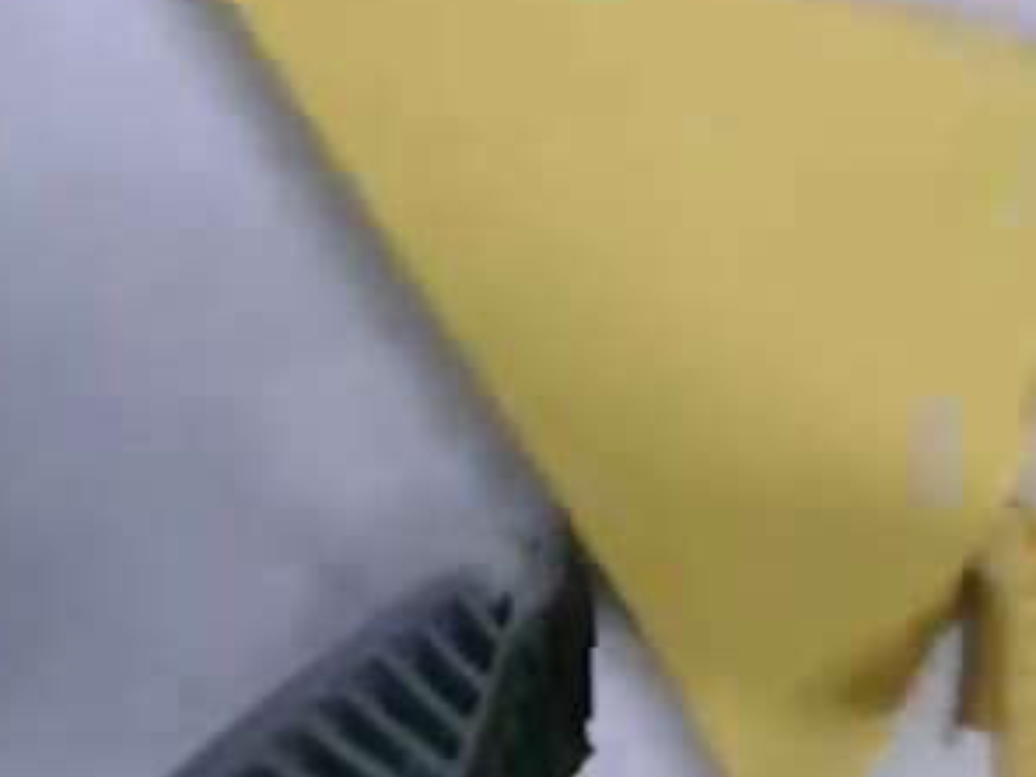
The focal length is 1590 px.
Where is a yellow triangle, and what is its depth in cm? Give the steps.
Location: (764, 239)
Endpoints: (459, 346), (949, 28)
Size in the image = sqrt((949 - 459)**2 + (346 - 28)**2) = 584 px
Real size ~ 4.4 cm
Depth = focal length * real size / size in the image = 1590 * 4.4 / 584 = 12.0 cm
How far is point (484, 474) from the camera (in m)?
0.131
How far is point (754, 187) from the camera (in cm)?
11.8
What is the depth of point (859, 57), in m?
0.115
